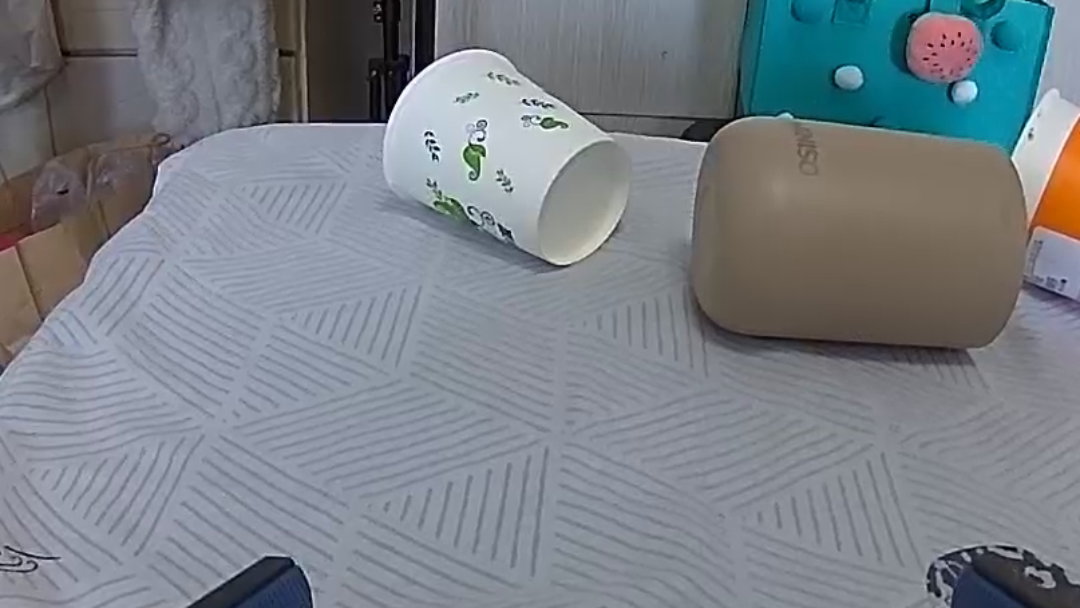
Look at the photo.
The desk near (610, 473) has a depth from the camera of 27.7 centimetres.
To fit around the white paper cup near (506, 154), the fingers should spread 5.9 centimetres.
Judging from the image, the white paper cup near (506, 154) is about 9.9 centimetres long.
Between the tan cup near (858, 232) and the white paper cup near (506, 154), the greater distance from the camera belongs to the white paper cup.
